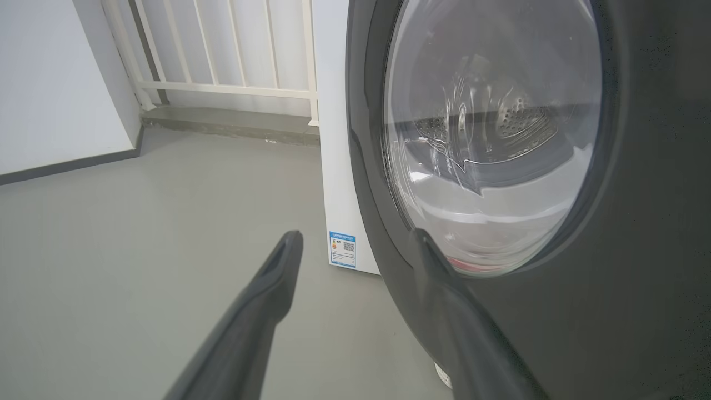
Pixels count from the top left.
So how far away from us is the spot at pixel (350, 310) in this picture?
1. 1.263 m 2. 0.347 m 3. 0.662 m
3. 0.662 m
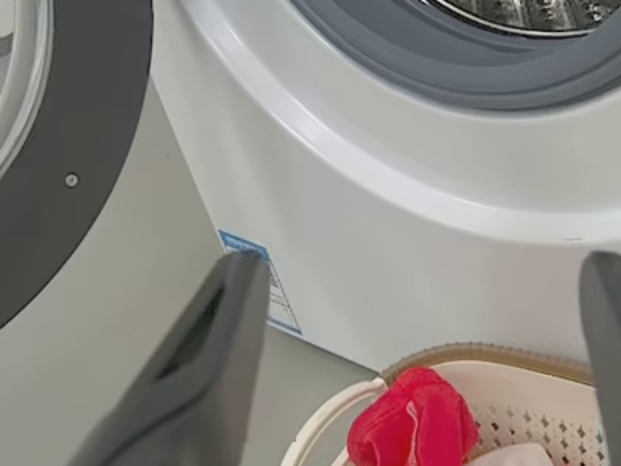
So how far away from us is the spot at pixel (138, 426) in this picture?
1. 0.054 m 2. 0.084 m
2. 0.084 m
